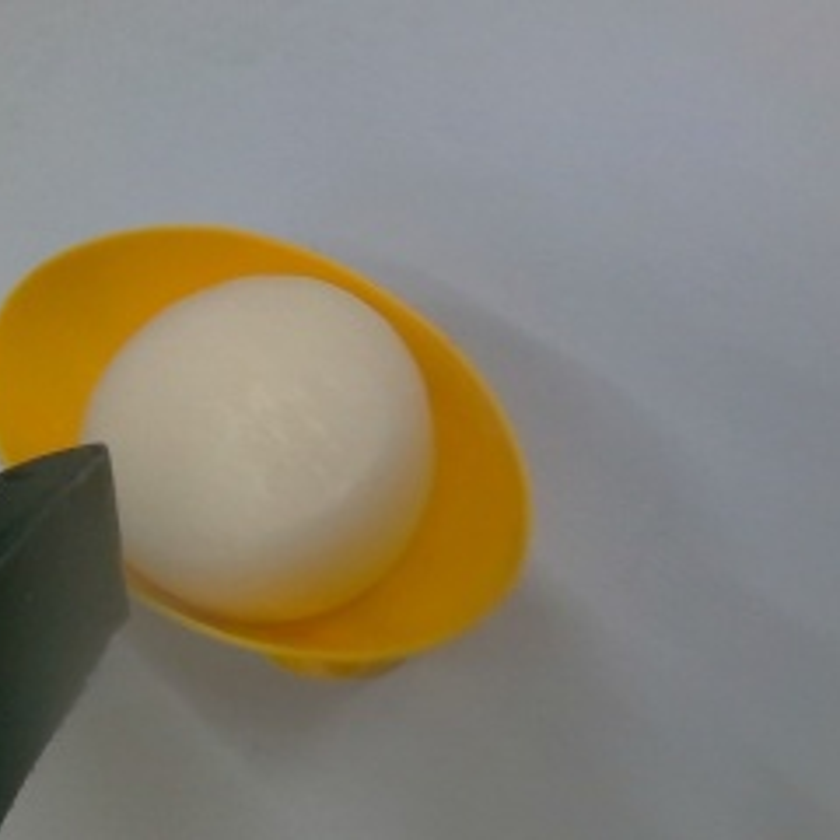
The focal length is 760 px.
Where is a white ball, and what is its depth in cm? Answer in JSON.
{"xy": [257, 414], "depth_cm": 13.6}
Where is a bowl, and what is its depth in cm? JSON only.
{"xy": [89, 299], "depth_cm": 17.7}
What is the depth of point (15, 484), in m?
0.08
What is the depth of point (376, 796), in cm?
16.2
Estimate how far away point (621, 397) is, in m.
0.20
